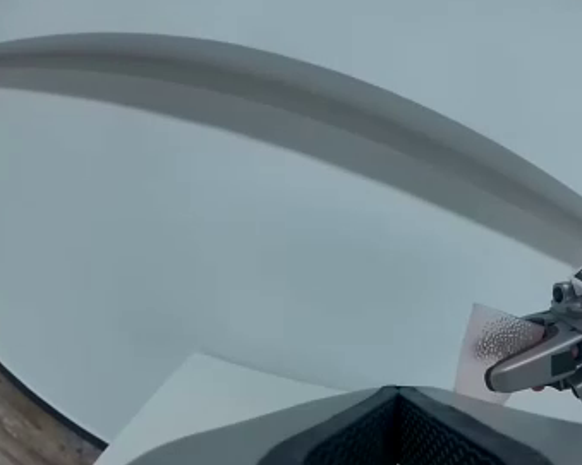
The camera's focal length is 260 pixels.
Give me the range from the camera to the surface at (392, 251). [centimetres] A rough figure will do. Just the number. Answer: 64
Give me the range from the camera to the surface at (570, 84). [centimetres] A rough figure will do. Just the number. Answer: 38
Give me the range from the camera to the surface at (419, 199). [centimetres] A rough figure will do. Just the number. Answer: 62
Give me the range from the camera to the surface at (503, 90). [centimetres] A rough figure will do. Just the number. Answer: 43
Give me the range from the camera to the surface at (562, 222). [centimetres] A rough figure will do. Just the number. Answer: 52
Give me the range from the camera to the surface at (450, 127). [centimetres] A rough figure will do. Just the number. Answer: 49
